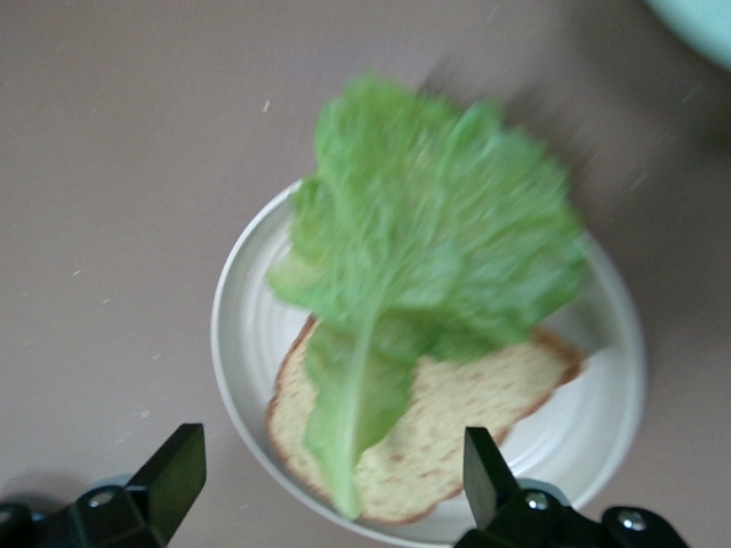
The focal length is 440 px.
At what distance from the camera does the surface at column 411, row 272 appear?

Close to 6.8 in.

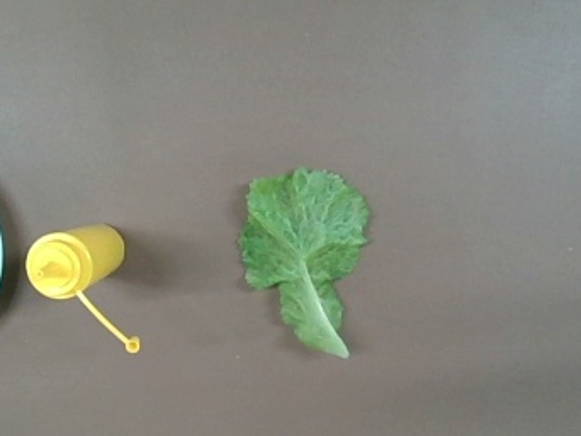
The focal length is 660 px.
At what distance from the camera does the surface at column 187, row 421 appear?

Close to 24.0 in.

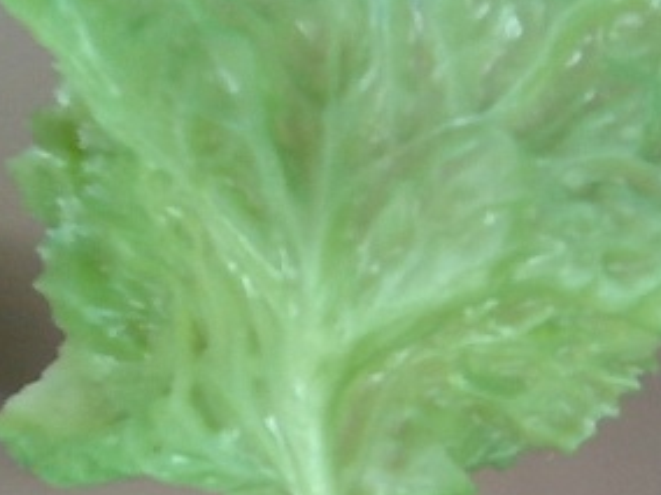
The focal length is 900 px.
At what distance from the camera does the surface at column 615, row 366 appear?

Close to 4.8 in.

